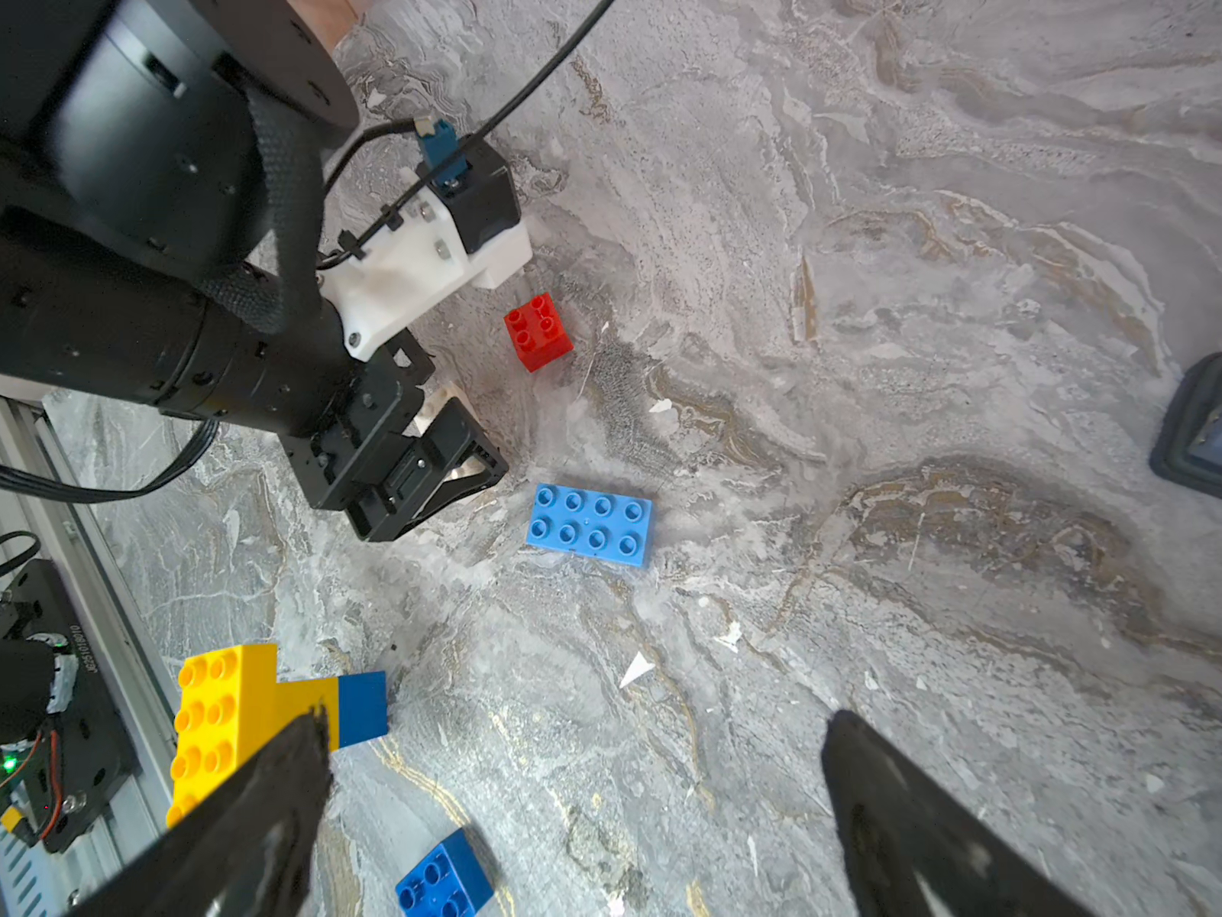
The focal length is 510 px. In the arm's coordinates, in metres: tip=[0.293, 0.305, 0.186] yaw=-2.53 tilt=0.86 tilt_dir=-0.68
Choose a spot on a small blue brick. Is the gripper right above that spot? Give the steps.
Small blue brick: at (589, 523)
Spot straight below the gripper: (689, 689)
Error right in the picture ≈ -0.045 m
Error up in the picture ≈ 0.075 m
Picture right, in the arm's axes = (cos(yaw), sin(yaw)) = (cos(-2.53), sin(-2.53)) = (-0.819, -0.574)
Picture up, in the arm's axes = (-sin(yaw), cos(yaw)) = (0.574, -0.819)
Move = error right * picture right + error up * picture up = -0.045 * (-0.819, -0.574) + 0.075 * (0.574, -0.819) = (0.080, -0.036) m
Goal = tip + move = (0.293, 0.305) + (0.080, -0.036) = (0.373, 0.269) m
Distance to move = sqrt(0.080^2 + (-0.036)^2) = 0.088 m
Lined up (within 0.02 m)? 0.088 >= 0.02, so no
